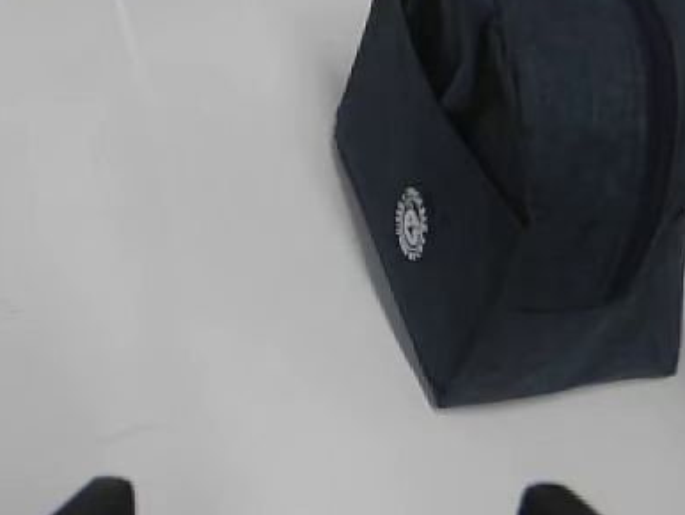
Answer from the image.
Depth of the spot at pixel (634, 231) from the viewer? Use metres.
0.335 m.
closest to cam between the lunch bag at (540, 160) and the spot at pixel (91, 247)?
The lunch bag at (540, 160).
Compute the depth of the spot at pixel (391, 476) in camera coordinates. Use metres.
0.386 m.
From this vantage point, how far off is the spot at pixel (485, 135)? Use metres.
0.347 m.
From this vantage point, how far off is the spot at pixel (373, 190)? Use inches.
18.2 in.
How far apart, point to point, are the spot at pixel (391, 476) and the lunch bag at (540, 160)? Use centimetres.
15.7 cm.
